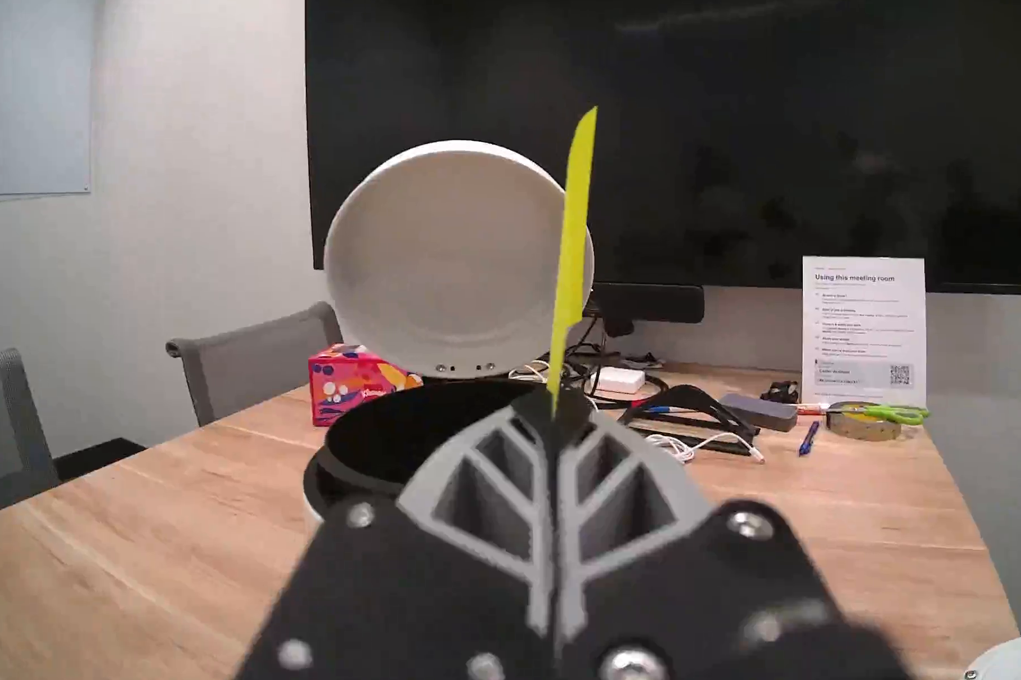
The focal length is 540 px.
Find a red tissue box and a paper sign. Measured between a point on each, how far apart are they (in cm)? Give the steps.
Red tissue box: at (347, 374), depth ≈ 89.9 cm
Paper sign: at (866, 343), depth ≈ 93.8 cm
Offset in the image plane ≈ 90.6 cm
Depth offset = 93.8 - 89.9 = 3.9 cm
Total distance = √(offset in the image plane² + depth offset²) = √(90.6² + 3.9²) = 90.7 cm
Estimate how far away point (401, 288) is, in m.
0.393
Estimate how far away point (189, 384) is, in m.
0.922
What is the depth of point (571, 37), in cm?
113.5
